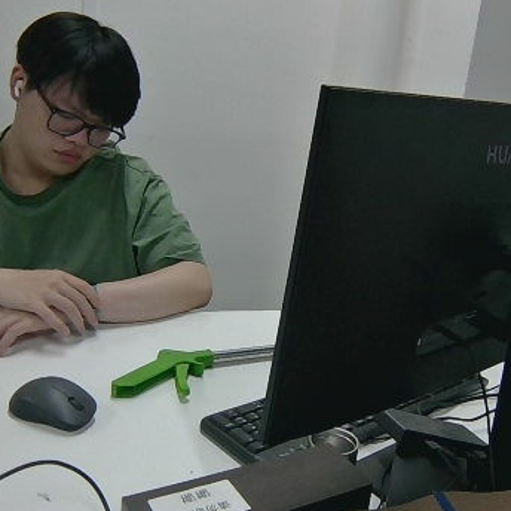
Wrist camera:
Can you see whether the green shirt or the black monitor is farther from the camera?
the green shirt
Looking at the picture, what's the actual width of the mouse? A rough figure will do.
6 centimetres
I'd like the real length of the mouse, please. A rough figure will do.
10 centimetres
